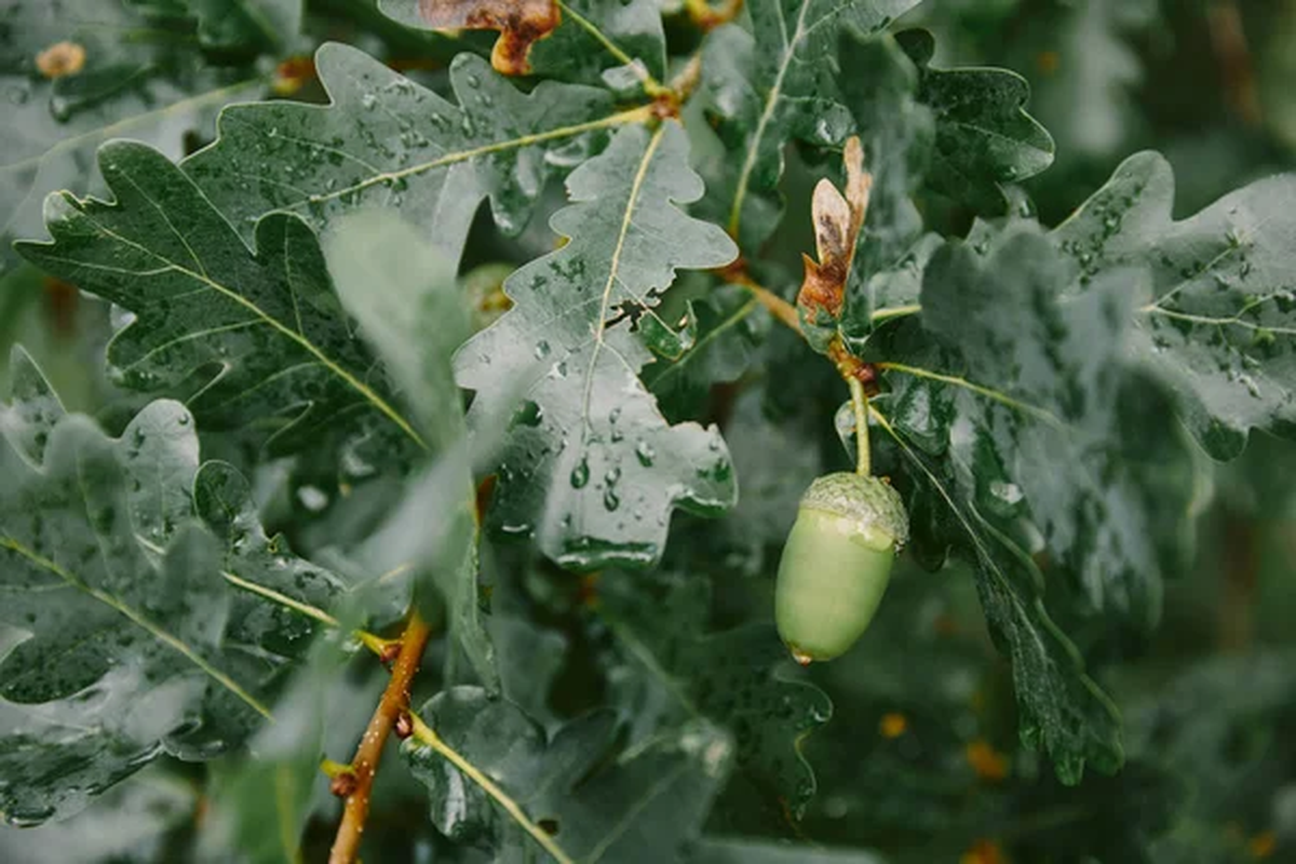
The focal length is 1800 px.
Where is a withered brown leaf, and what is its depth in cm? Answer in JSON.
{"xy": [834, 236], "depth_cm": 26.3}
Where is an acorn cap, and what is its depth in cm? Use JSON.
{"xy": [862, 508], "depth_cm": 25.5}
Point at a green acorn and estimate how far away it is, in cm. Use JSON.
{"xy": [837, 564], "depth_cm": 25.4}
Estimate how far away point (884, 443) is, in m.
0.27
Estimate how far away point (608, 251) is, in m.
0.27
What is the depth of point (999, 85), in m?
0.28
